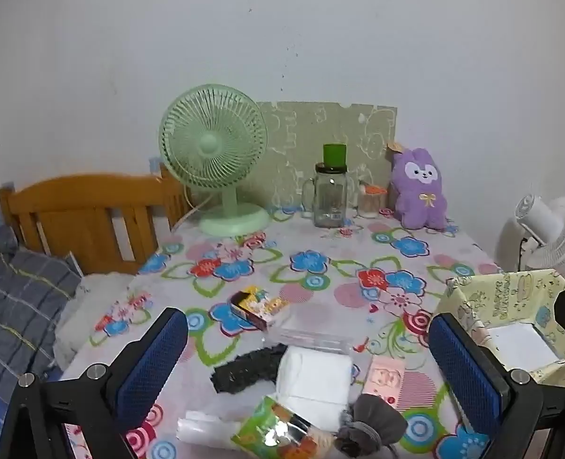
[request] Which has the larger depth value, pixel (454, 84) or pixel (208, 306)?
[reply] pixel (454, 84)
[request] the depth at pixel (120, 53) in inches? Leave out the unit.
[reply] 26.0
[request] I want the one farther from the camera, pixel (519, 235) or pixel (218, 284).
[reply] pixel (519, 235)
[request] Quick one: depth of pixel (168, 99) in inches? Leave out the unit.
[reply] 28.6
